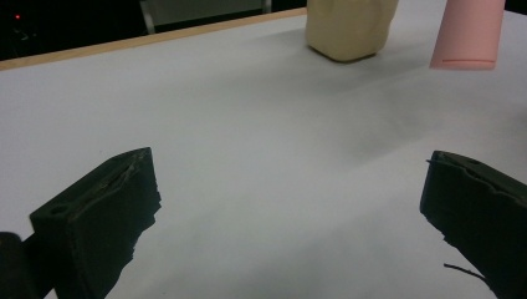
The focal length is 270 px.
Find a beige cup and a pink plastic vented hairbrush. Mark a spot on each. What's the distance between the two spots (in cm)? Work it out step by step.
Beige cup: pixel (348, 23), depth ≈ 28.8 cm
Pink plastic vented hairbrush: pixel (467, 44), depth ≈ 16.2 cm
Difference across the image ≈ 7.9 cm
Depth difference = 28.8 - 16.2 = 12.6 cm
Distance = sqrt(difference across the image^2 + depth difference^2) = sqrt(7.9^2 + 12.6^2) = 14.9 cm
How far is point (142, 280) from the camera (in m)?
0.139
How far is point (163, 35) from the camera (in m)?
0.445
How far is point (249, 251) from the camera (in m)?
0.151
